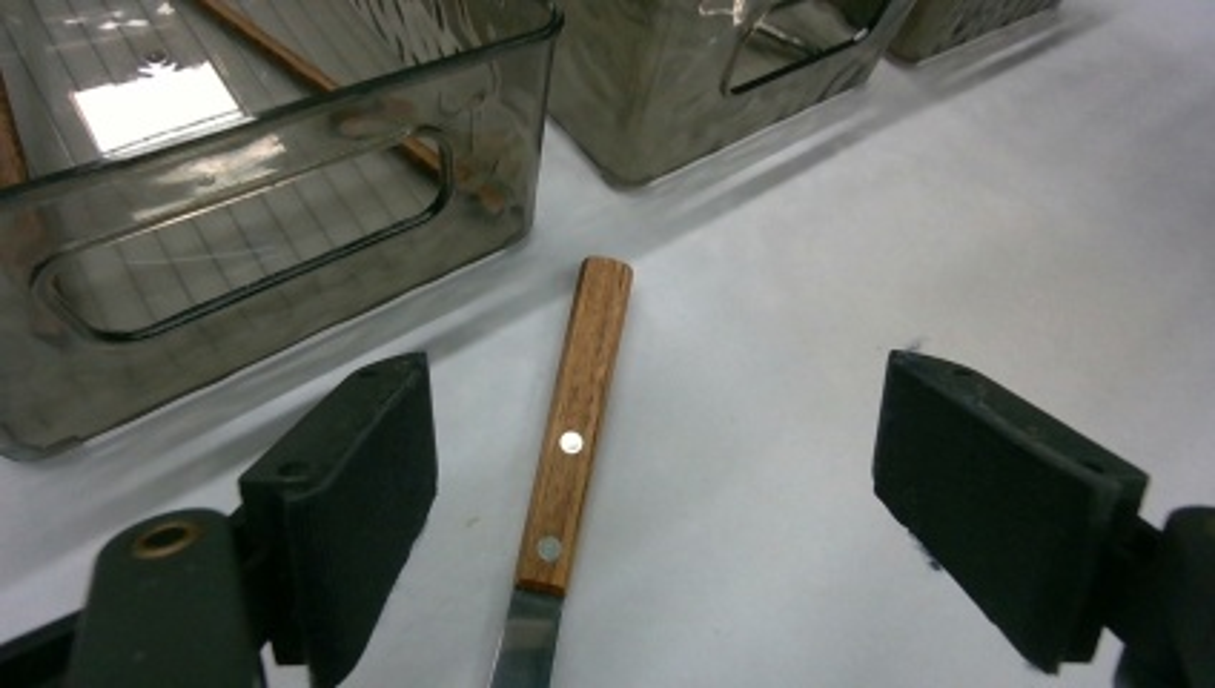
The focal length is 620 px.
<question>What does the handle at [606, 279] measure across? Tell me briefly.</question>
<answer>0.014 m</answer>
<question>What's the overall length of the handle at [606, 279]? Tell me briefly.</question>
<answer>Somewhere around 0.098 m.</answer>
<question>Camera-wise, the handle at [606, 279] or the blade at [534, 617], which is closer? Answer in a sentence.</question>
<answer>The blade is closest.</answer>
